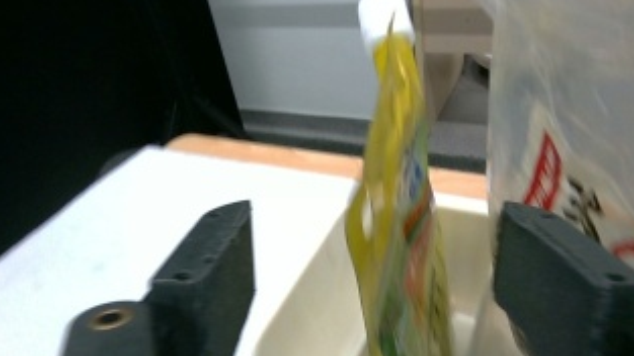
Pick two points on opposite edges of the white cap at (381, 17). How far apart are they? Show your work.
Actual span ≈ 1.8 cm
Endpoints: (360, 23), (407, 10)
Span in the image = √((407 - 360)² + (23 - 10)²) = 49 px
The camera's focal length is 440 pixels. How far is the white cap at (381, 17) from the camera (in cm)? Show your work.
Distance = focal length · actual span / span in the image = 440 · 1.8 / 49 = 16.2 cm
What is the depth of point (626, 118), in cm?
9.7
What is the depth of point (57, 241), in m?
0.444
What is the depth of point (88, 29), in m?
1.304
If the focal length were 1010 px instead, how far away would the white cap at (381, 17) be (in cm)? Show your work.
Distance = focal length · actual span / span in the image = 1010 · 1.8 / 49 = 37.1 cm
